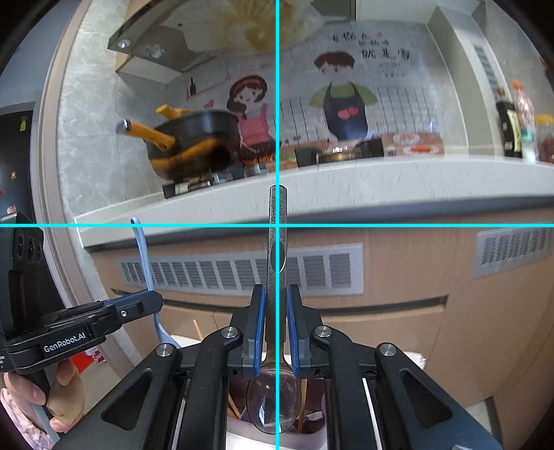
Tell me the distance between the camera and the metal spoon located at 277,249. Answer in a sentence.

By my estimate, the metal spoon located at 277,249 is 13.5 cm from the camera.

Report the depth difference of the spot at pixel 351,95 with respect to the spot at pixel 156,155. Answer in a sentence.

The distance from the camera to the spot at pixel 351,95 minus the distance to the spot at pixel 156,155 comes out to 14.5 cm.

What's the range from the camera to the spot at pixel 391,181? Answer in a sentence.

The spot at pixel 391,181 appears at a camera distance of 21.8 cm.

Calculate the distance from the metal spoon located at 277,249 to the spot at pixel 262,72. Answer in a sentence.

The straight-line distance between the metal spoon located at 277,249 and the spot at pixel 262,72 is 92.4 cm.

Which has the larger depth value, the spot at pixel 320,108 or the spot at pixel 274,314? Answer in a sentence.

Of the spot at pixel 320,108 and the spot at pixel 274,314, the camera is farther from the spot at pixel 320,108.

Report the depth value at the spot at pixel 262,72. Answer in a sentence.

Measured from the camera, the spot at pixel 262,72 is 72.4 cm away.

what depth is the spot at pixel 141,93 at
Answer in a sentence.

The spot at pixel 141,93 sits 71.2 cm from the camera.

